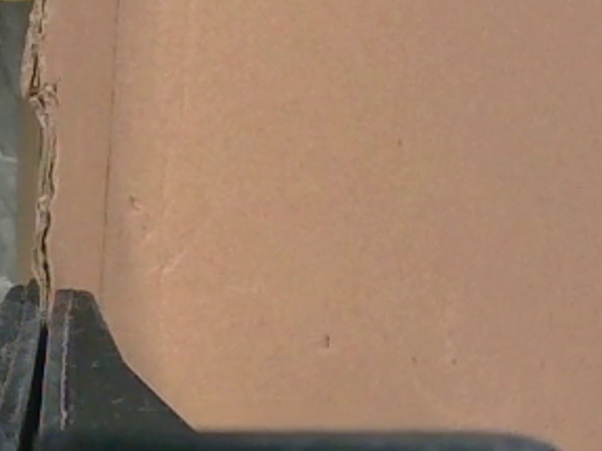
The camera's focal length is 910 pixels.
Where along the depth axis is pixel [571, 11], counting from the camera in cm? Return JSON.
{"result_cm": 26.5}
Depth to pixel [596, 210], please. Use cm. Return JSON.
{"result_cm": 26.6}
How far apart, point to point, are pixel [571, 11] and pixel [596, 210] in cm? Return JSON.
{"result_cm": 5.4}
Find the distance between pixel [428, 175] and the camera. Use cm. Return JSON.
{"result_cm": 24.0}
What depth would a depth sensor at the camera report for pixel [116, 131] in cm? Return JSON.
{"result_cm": 19.5}
